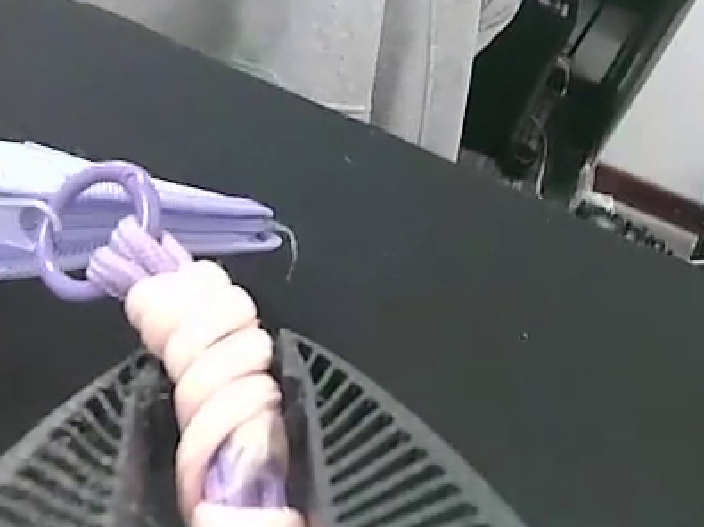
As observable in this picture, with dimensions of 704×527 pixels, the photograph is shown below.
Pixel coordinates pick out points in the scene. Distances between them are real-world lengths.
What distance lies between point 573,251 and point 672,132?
1337 mm

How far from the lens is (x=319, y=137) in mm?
414

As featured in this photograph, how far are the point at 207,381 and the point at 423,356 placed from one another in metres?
0.22

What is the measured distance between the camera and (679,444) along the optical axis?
1.113ft

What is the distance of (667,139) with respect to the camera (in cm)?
162.7

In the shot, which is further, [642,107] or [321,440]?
[642,107]

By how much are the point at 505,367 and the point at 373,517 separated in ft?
0.84

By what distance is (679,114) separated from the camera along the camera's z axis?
1.59 meters

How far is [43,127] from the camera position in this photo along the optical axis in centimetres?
36.6

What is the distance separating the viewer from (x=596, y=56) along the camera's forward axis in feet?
4.72

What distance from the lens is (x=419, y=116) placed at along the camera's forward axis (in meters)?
0.65

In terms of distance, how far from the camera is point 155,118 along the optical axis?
1.289 ft

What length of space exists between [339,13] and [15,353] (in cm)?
36.4

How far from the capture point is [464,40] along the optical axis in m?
0.62

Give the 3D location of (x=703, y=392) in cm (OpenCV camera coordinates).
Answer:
(14.8, 5.4, 36.2)

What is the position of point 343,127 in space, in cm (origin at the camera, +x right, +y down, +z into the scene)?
(-0.5, -7.3, 42.6)

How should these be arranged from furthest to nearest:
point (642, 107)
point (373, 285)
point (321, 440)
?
point (642, 107), point (373, 285), point (321, 440)

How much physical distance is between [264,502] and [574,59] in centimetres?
144.4

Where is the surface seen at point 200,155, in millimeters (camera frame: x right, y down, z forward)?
(-73, -52, 383)

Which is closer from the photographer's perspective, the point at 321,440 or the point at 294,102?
the point at 321,440

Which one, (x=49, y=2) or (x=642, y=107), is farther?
(x=642, y=107)

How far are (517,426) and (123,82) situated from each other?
253mm

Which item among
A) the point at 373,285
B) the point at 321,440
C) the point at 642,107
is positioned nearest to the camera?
the point at 321,440
